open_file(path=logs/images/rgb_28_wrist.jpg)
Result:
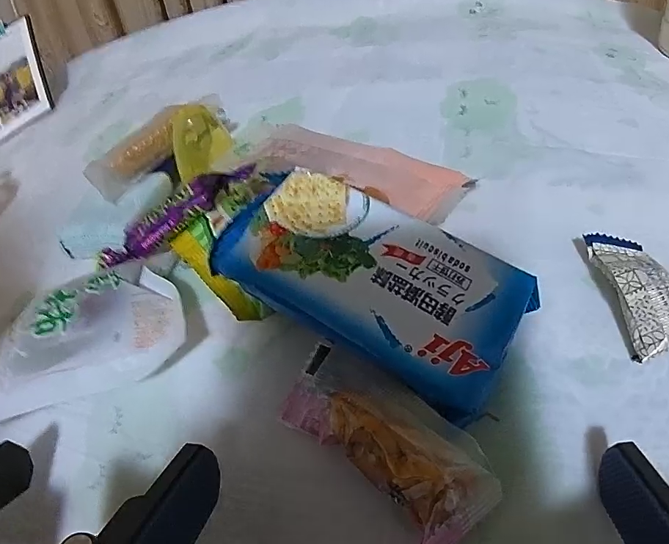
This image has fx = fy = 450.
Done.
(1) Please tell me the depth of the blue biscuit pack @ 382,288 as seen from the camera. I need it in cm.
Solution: 11.9 cm
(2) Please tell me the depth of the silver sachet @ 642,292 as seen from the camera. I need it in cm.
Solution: 11.4 cm
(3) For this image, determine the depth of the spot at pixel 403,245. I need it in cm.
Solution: 12.4 cm
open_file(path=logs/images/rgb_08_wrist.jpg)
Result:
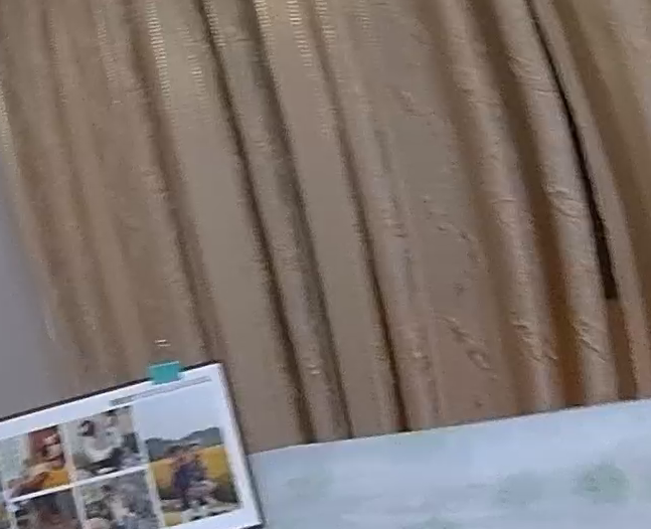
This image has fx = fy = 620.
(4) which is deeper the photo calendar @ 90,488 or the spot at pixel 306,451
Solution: the spot at pixel 306,451
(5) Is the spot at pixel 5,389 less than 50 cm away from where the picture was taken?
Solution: no
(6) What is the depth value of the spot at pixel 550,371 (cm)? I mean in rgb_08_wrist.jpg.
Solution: 87.2 cm
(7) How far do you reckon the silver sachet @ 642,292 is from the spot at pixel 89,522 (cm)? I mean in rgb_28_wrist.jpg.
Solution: 19.2 cm
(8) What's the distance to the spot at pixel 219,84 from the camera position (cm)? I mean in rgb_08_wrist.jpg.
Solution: 101.2 cm
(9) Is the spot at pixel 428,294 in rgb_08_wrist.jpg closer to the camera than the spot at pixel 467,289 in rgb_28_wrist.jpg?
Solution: no
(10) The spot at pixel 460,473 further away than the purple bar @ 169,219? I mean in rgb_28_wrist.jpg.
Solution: no
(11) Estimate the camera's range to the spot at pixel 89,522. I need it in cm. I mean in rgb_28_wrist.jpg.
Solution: 11.5 cm
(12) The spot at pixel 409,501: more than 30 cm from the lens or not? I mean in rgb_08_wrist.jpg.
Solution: yes
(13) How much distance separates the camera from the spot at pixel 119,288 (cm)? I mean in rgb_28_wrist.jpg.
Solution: 15.2 cm
